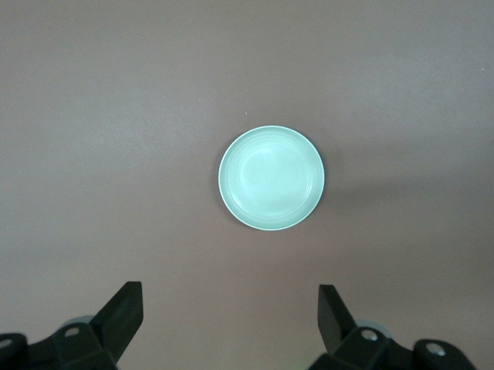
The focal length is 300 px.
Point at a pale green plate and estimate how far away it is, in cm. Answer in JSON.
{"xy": [272, 169], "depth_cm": 53.1}
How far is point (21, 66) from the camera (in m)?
0.519
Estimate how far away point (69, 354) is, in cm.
8.5
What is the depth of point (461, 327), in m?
0.565
